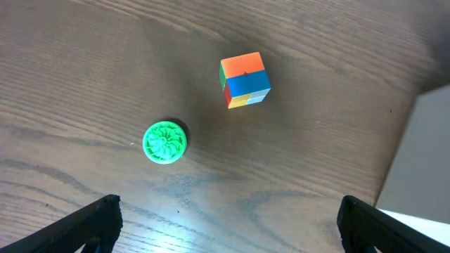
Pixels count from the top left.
find the forward offset of the green round toy from the fingertips along the gripper's pointing direction
16.5 centimetres
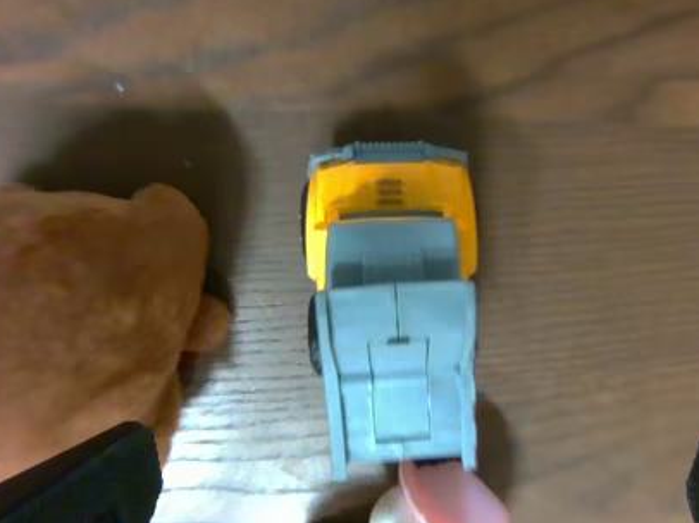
find the forward offset of the brown plush toy at (33, 341) from the fingertips along the gripper's pointing direction
5.3 centimetres
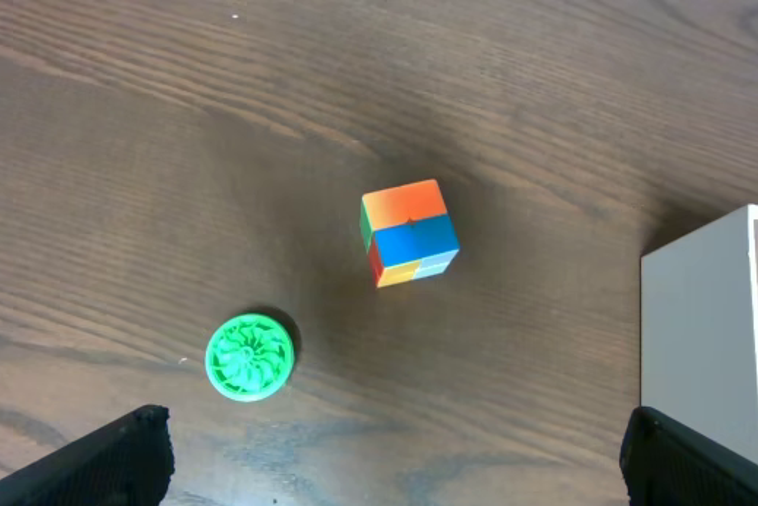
find the forward offset of the container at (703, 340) from the fingertips along the gripper's pointing direction
15.9 centimetres
